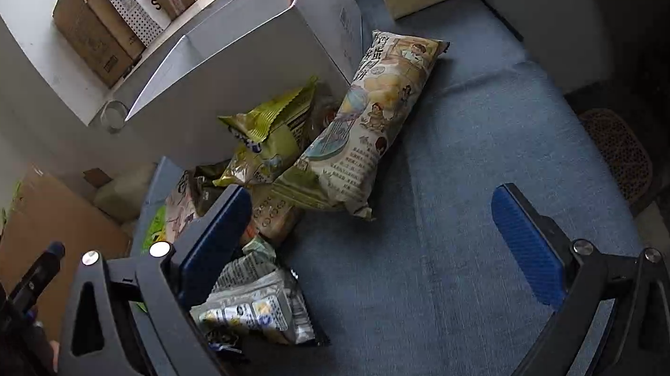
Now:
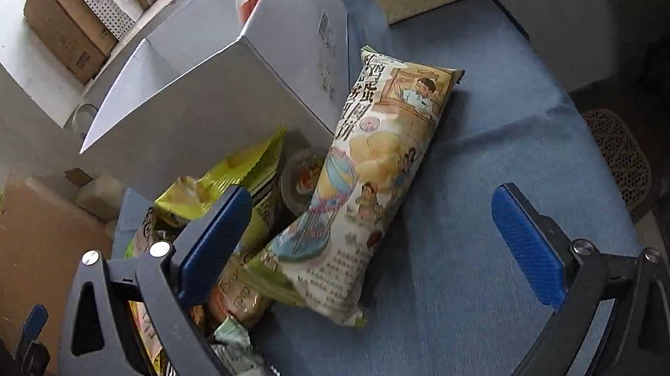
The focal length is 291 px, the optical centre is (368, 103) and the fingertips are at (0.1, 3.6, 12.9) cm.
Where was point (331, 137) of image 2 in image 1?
[349, 84]
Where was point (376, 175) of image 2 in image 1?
[382, 99]
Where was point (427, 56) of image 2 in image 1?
[423, 37]
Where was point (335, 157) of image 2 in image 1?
[353, 89]
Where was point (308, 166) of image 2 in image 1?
[332, 108]
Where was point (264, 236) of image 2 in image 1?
[296, 157]
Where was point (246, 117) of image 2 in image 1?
[284, 74]
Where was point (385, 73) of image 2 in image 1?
[389, 41]
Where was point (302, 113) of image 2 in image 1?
[329, 67]
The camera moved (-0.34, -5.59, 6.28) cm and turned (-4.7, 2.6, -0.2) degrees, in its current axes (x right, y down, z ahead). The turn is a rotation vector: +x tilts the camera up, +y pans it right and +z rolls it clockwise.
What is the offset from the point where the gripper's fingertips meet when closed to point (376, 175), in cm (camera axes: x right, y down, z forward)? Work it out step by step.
Match in image 1: (382, 99)
Lens distortion: small
Corrected for the turn = (382, 99) rotated by (4.7, -2.6, 0.2) degrees = (369, 75)
Disparity in y = 75 - 175 = -100 px
Pixels from centre = 75 - 103 = -28 px
Depth = (focal length × move down - pixels from centre × move ahead) / disparity = (291 × (-5.59) - (-28) × 6.28) / (-100) = (-1626.69 - (-175.84)) / (-100) = -1450.85 / (-100) = 14.5 cm
Right of the camera = (x - centre x) × depth / focal length = (376 - 368) × 14.5 / 291 = 0.4 cm
Down from the camera = (y - centre y) × depth / focal length = (175 - 103) × 14.5 / 291 = 3.6 cm
From the fingertips = (right, down, depth) - fingertips = (0.4, 3.6, 14.5) - (0.1, 3.6, 12.9) = (0.3, 0.0, 1.6) cm
Would closing now pinch that exact spot? no
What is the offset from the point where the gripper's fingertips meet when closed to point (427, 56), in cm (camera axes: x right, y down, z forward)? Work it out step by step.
Match in image 1: (423, 37)
Lens distortion: small
Corrected for the turn = (423, 37) rotated by (4.7, -2.6, 0.2) degrees = (411, 12)
Disparity in y = 12 - 56 = -44 px
Pixels from centre = 12 - 103 = -91 px
Depth = (focal length × move down - pixels from centre × move ahead) / disparity = (291 × (-5.59) - (-91) × 6.28) / (-44) = (-1626.69 - (-571.48)) / (-44) = -1055.21 / (-44) = 24.0 cm
Right of the camera ≈ 5.0 cm
Down from the camera ≈ -4.1 cm
From the fingertips = (right, down, depth) - fingertips = (5.0, -4.1, 24.0) - (0.1, 3.6, 12.9) = (4.9, -7.7, 11.1) cm
Would closing now pinch that exact spot? no
